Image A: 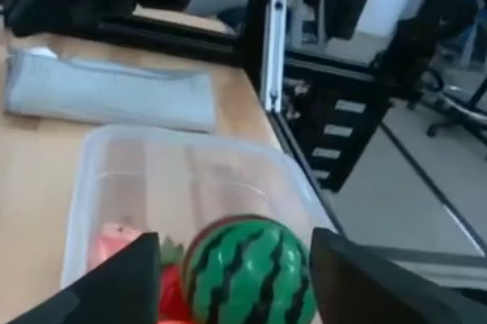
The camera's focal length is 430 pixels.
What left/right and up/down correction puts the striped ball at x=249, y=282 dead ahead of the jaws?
Right 12 mm, then down 46 mm.
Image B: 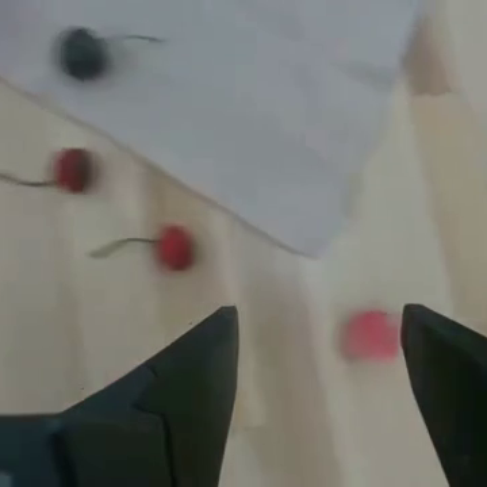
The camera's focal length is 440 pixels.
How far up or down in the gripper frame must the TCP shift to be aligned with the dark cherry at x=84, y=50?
Up 71 mm.
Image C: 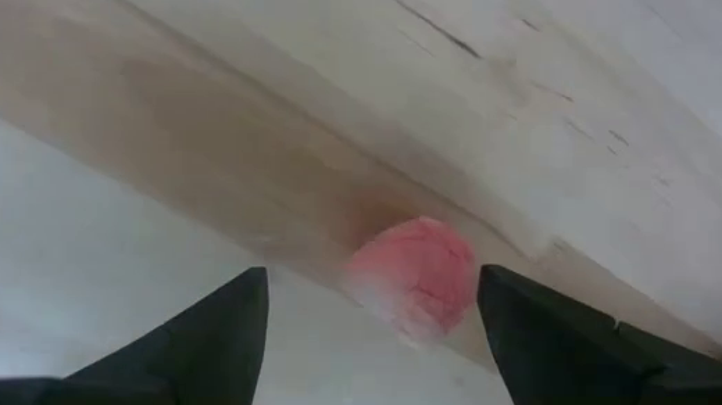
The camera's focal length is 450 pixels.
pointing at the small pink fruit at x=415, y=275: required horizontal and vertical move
Right 8 mm, then up 6 mm.
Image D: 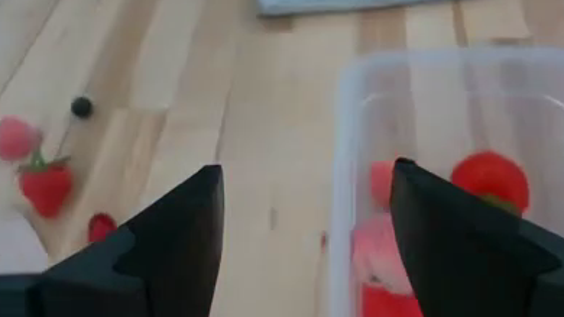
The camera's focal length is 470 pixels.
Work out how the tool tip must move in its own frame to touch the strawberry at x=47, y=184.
Left 149 mm, then down 98 mm, then forward 168 mm.
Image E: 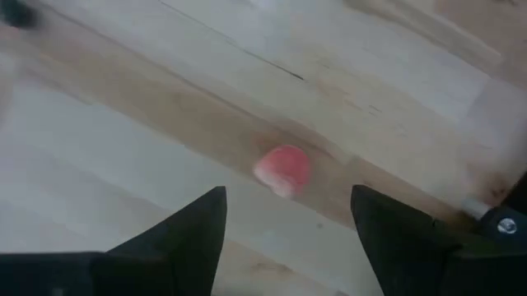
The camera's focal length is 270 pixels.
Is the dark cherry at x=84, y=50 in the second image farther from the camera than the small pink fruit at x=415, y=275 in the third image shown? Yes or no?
Yes.
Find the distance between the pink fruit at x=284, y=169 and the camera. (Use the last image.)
Approx. 152 mm.
